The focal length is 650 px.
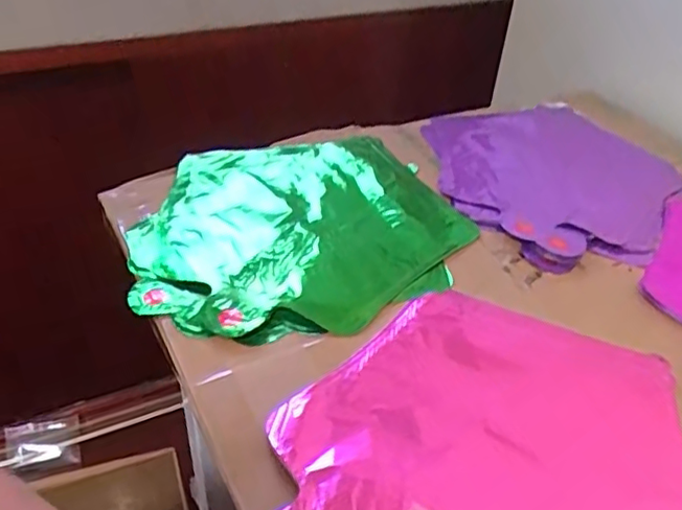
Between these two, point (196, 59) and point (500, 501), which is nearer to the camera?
point (500, 501)

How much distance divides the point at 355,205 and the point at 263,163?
0.336 feet

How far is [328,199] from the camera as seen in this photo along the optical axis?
0.568m

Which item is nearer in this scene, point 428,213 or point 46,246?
point 428,213

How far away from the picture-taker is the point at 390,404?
38.5 cm

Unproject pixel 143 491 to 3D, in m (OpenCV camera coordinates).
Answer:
(-0.270, 0.324, 0.885)

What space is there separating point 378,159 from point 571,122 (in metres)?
0.256

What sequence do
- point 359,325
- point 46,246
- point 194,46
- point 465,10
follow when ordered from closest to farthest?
point 359,325 < point 46,246 < point 194,46 < point 465,10

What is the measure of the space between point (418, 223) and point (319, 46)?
535 mm

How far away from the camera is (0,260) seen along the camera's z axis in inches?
31.50

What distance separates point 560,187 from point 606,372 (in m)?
0.221

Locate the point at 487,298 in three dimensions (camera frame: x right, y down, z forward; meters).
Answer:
(0.107, 0.032, 0.470)

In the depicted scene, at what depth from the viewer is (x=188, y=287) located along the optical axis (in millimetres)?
456

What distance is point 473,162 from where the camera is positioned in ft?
2.032

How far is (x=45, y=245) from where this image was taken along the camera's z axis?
0.789m

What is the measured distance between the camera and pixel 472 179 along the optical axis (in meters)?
0.583

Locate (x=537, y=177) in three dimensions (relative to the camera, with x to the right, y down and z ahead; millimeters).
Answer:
(185, -73, 609)

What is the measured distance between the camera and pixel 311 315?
443 millimetres

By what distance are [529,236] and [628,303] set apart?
92 millimetres

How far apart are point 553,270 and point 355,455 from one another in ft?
0.778

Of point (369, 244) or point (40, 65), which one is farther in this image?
point (40, 65)

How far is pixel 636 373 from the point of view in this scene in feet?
1.380

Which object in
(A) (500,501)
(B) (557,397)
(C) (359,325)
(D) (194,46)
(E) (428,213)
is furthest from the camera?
(D) (194,46)
